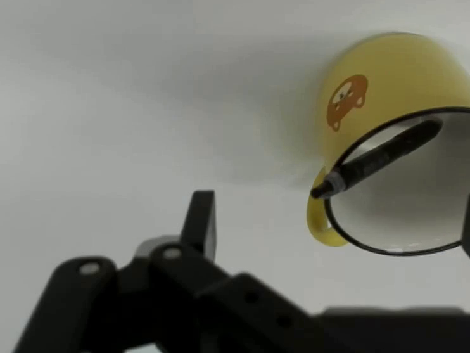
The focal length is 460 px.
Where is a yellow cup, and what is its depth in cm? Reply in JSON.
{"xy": [398, 83], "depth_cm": 21.7}
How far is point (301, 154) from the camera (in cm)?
31.7
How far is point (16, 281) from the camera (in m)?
0.41
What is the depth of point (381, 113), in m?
0.21
